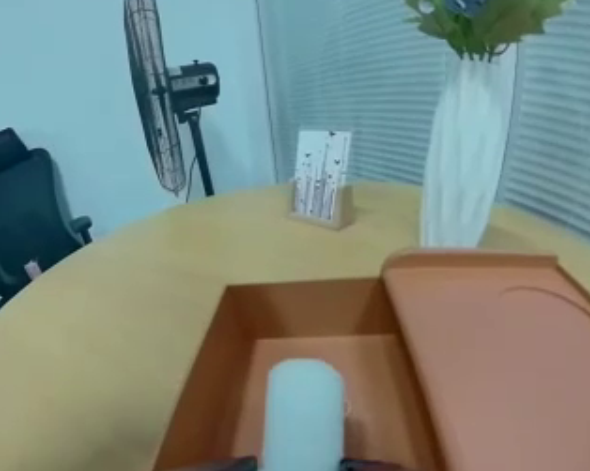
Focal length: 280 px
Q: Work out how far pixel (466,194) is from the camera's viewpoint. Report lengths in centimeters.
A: 25.2
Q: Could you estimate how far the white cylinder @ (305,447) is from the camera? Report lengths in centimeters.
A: 8.9
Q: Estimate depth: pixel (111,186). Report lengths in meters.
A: 1.384
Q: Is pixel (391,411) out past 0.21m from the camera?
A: no
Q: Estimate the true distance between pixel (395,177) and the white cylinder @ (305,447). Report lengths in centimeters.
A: 84.8
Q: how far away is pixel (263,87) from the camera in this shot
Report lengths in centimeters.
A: 145.1
